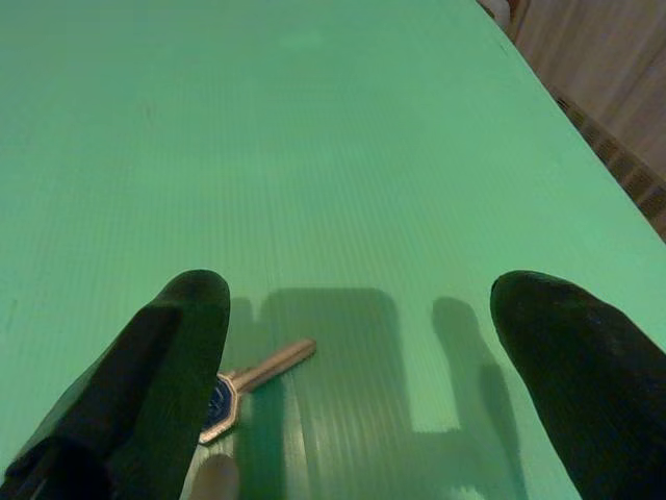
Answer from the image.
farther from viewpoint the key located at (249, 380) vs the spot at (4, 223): The spot at (4, 223)
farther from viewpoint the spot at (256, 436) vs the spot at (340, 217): The spot at (340, 217)
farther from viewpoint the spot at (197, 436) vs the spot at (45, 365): The spot at (45, 365)
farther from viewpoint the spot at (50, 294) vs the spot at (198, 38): The spot at (198, 38)
